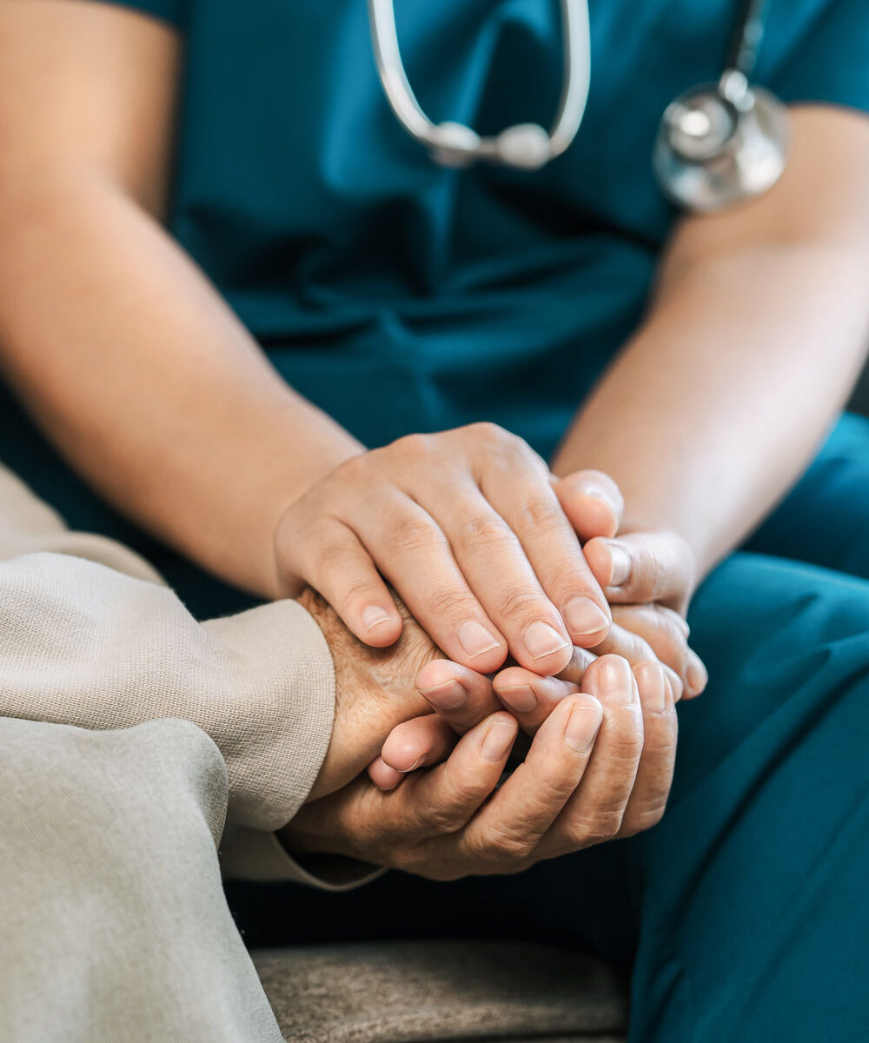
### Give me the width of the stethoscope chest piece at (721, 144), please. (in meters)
0.043 meters

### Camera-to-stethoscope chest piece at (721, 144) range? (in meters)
0.519 meters

